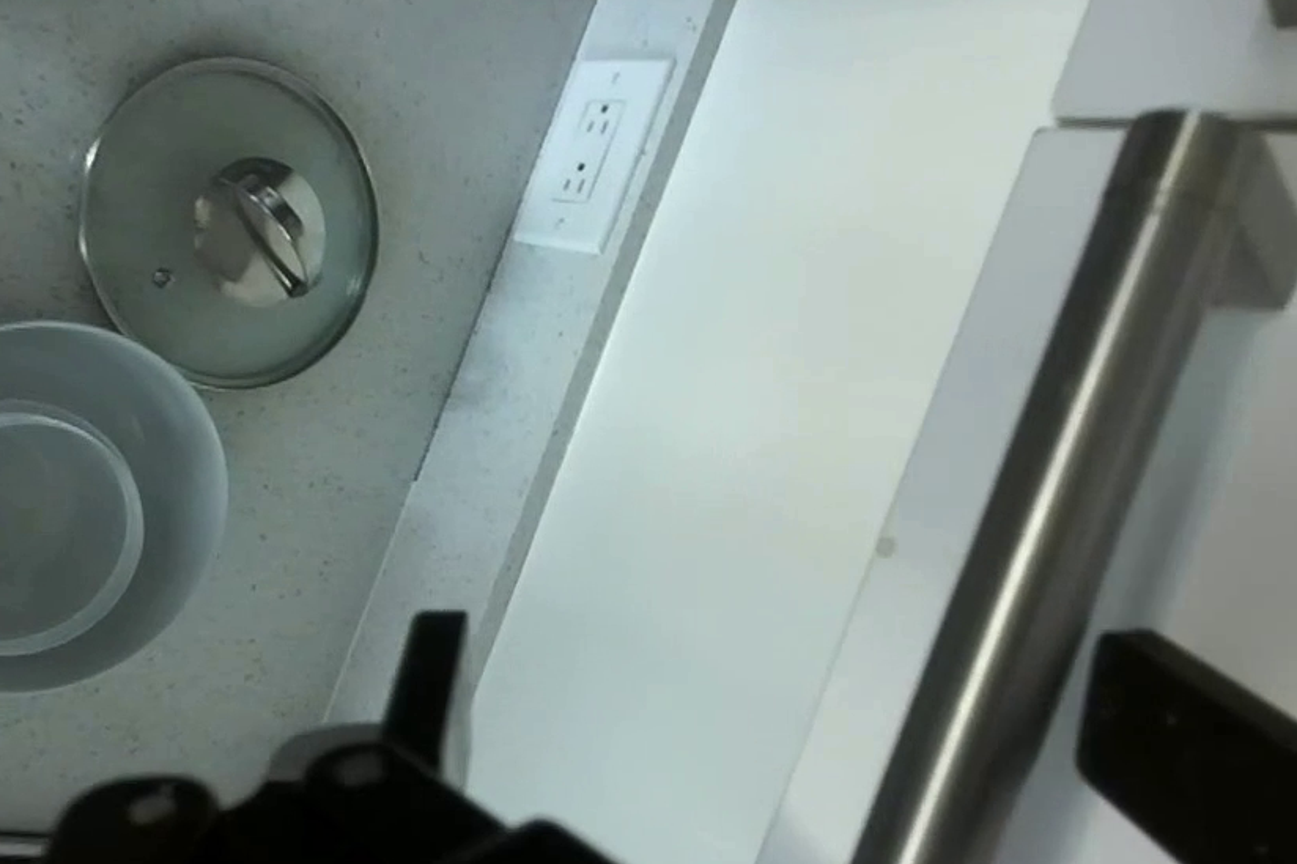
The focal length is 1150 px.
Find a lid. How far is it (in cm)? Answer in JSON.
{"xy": [227, 227], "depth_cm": 61.4}
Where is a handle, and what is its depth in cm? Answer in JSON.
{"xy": [1200, 240], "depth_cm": 14.1}
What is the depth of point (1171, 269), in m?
0.14
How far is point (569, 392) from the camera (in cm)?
71.2
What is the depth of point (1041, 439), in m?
0.14
